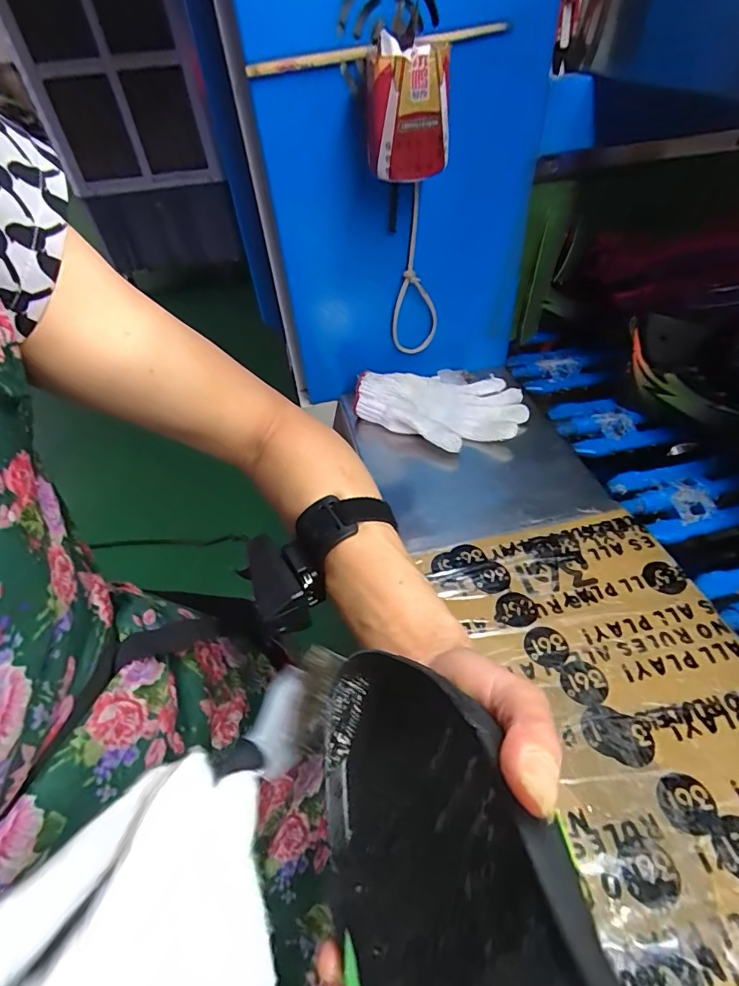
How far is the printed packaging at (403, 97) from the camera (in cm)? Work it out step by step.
Edge pixels: (386, 31), (384, 182)
True size ≈ 13.0 cm
Apparent size = √((386 - 384)² + (182 - 31)²) = 151 px
Focal length ≈ 480 px
Depth = focal length × true size / apparent size = 480 × 13.0 / 151 = 41.3 cm
